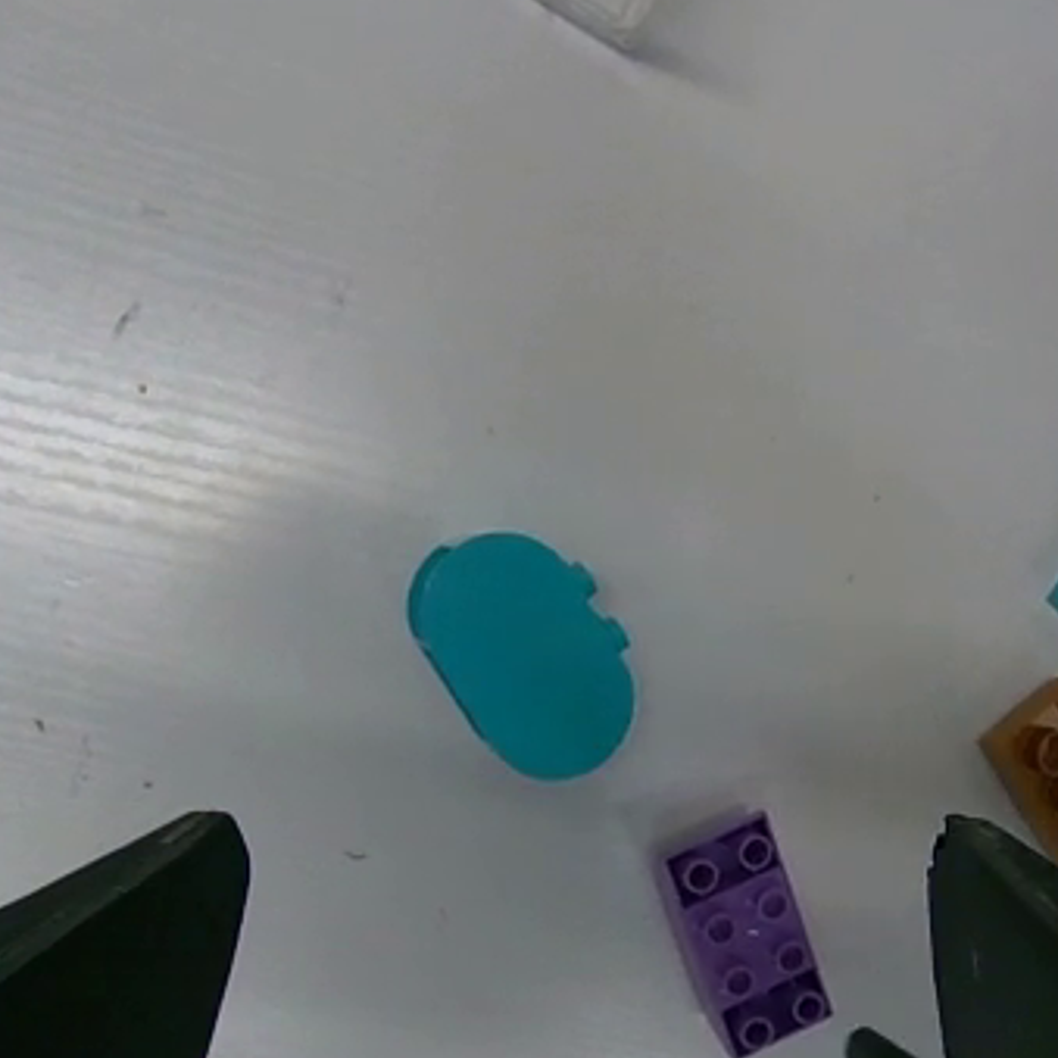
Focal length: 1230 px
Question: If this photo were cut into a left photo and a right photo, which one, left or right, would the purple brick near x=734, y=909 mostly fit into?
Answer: right

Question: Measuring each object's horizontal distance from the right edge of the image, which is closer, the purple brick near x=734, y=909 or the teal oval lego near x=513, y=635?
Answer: the purple brick

